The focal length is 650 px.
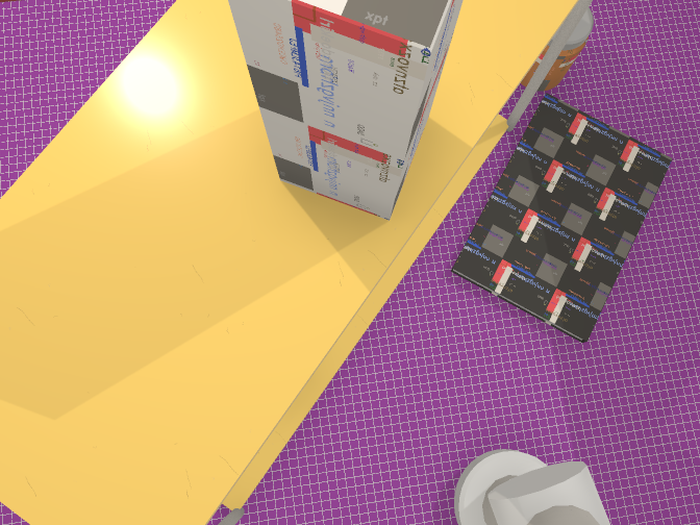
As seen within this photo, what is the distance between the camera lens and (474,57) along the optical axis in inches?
15.59

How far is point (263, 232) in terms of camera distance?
0.372m

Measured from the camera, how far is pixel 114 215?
0.373 m

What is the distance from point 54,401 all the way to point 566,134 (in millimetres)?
558

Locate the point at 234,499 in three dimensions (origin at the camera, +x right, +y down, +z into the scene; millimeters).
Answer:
(-107, 222, 613)

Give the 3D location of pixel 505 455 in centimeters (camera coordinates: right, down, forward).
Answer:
(14.6, 18.1, 60.1)

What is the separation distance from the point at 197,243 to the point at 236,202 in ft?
0.105

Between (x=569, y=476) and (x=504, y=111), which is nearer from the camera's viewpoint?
(x=569, y=476)

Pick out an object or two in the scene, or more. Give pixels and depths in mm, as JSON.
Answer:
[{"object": "book", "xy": [563, 218], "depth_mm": 670}]

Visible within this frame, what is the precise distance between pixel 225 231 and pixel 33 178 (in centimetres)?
11.3

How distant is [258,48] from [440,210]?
460 millimetres

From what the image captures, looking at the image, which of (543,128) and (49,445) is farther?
(543,128)

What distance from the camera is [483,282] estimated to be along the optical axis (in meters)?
0.655

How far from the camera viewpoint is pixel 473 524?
58.8 centimetres

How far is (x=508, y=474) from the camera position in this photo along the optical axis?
0.597m

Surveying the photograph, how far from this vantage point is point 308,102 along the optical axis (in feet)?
0.853

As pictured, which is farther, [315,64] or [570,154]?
[570,154]

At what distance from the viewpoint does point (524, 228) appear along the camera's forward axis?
668 millimetres
